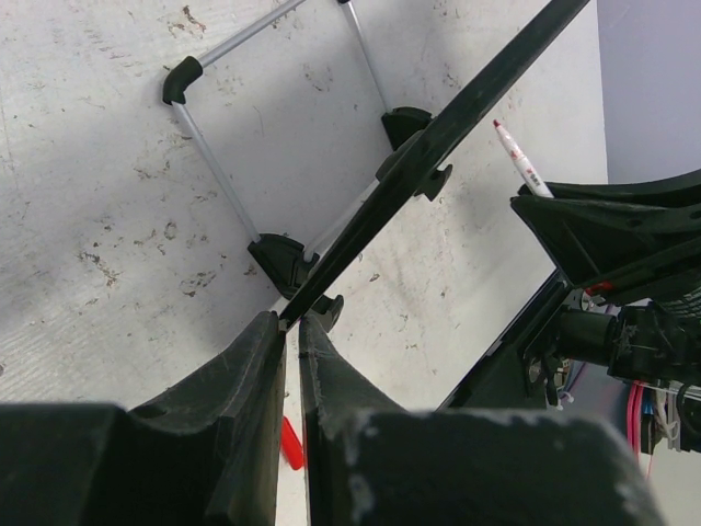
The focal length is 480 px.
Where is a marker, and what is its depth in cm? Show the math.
Pixel: (521, 163)
Edges: (494, 124), (544, 196)
Apparent size = sqrt((544 - 494)**2 + (196 - 124)**2) = 88 px
True size ~ 6.4 cm
Distance = focal length * true size / apparent size = 480 * 6.4 / 88 = 34.9 cm
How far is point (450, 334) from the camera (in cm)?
43.5
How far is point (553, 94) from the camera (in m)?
0.53
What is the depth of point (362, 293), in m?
0.35
